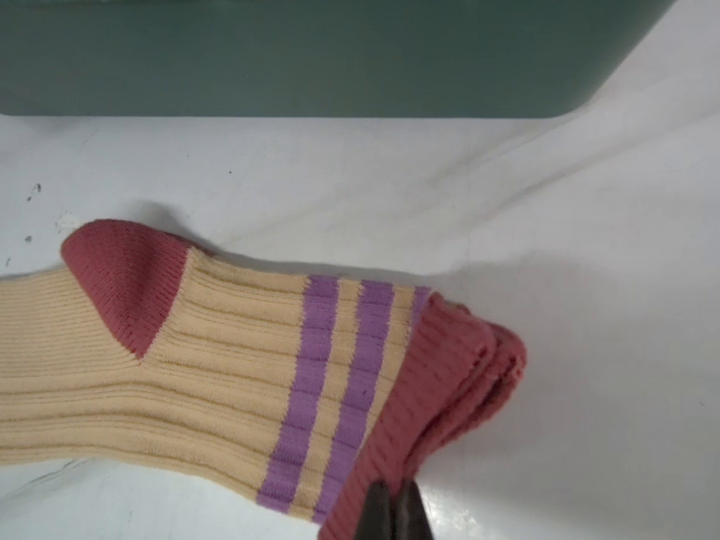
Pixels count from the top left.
If you measured from the camera, would the spot at pixel (547, 463) or the spot at pixel (21, 516) be closer? Answer: the spot at pixel (547, 463)
I'm trying to figure out if the spot at pixel (68, 231) or the spot at pixel (227, 402) is closer to the camera. Which? Answer: the spot at pixel (227, 402)
How far from the camera would you say the spot at pixel (388, 341) is? [inches] Answer: around 5.9 inches
The spot at pixel (395, 512) is how far from the camera? [inches] Answer: around 3.1 inches
How far away from the viewer does the spot at pixel (284, 340) sit? [inches] Answer: around 6.4 inches
